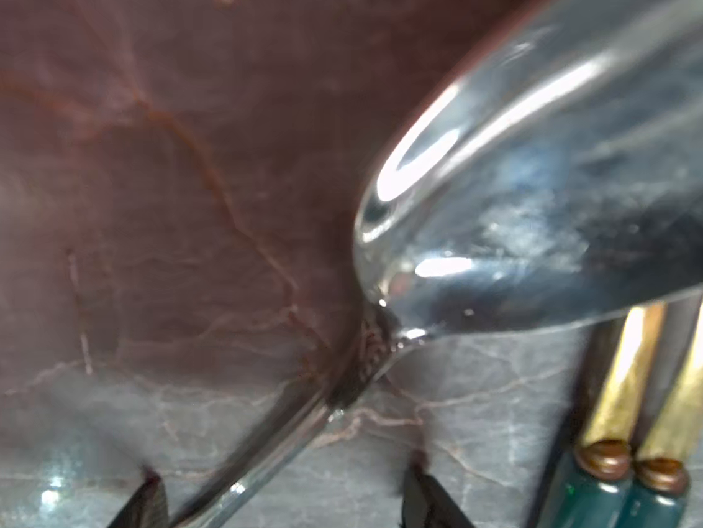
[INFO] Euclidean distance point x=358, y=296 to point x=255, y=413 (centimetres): 3.2
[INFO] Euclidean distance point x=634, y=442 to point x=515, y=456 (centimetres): 2.2
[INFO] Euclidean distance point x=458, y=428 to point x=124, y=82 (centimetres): 8.2
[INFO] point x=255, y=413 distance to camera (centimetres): 7.9
